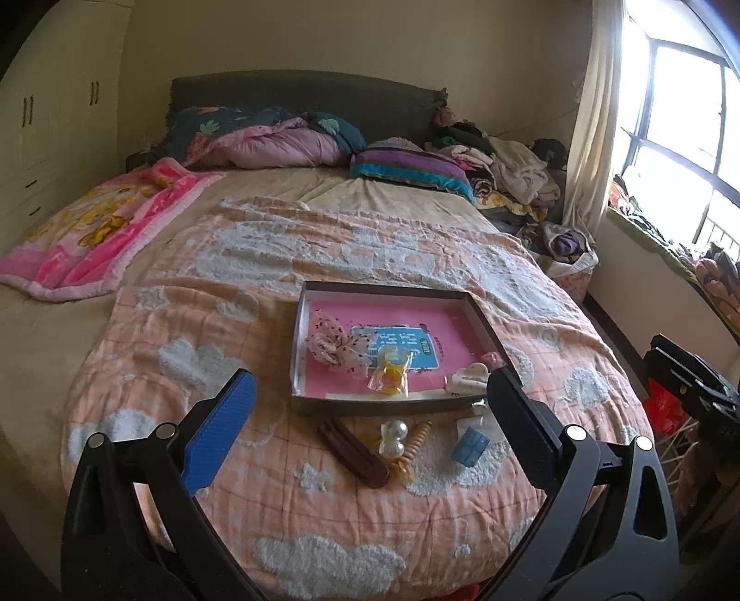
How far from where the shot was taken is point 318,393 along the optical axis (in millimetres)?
330

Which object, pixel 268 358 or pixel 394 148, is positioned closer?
pixel 268 358

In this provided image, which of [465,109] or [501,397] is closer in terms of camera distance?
[501,397]

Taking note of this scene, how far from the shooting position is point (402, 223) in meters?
0.83

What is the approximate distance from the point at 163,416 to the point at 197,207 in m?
0.71

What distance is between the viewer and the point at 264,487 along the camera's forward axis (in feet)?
0.74

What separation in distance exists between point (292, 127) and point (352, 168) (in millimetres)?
403

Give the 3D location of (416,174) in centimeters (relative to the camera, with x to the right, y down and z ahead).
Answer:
(22.0, -55.2, 122.2)

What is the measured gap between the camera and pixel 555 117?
5.167 feet

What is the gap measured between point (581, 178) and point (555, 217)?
1.181 feet

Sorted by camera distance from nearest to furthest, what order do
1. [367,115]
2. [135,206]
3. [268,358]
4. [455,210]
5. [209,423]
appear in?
[209,423] < [268,358] < [135,206] < [455,210] < [367,115]

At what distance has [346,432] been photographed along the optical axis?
0.951 ft

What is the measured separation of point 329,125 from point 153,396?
1.33m

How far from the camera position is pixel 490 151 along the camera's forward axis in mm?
1668

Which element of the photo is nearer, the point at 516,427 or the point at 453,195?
the point at 516,427

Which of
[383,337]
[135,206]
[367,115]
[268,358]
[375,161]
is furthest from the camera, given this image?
[367,115]

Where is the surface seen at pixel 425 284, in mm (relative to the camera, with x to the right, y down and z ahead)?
(114, -20, 571)

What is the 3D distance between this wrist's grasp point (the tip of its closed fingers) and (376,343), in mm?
285

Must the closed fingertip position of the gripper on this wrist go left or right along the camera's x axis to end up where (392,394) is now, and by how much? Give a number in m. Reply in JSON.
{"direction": "right", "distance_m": 0.029}

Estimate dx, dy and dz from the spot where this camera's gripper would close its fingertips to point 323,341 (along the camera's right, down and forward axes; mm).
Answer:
(-56, 24, 221)

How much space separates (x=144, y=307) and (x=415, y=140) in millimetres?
2026

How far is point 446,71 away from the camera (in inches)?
66.47

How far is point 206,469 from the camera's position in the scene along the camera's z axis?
0.207ft

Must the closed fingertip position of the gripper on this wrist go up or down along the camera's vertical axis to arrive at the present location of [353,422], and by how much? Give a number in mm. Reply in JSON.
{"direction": "down", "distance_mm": 114}

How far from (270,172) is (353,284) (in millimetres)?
977

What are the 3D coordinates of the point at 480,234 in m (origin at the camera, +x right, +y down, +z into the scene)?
(0.354, -0.193, 0.848)

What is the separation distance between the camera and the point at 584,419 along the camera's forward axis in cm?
34.1
